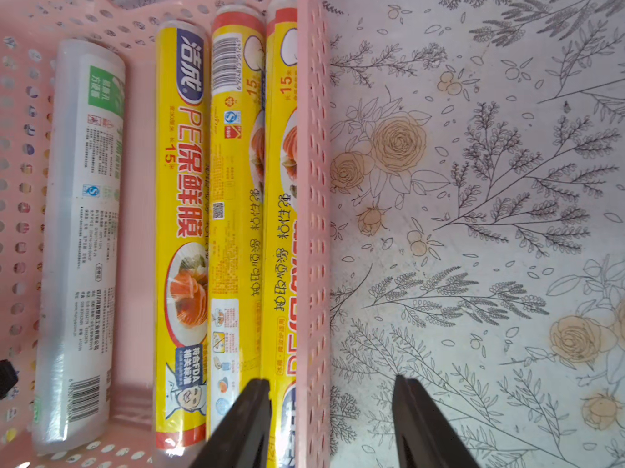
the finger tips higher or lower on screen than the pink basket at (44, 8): lower
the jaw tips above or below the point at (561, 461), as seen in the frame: above
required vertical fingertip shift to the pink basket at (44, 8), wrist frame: up by 122 mm
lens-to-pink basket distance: 230 mm
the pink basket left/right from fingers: left by 216 mm
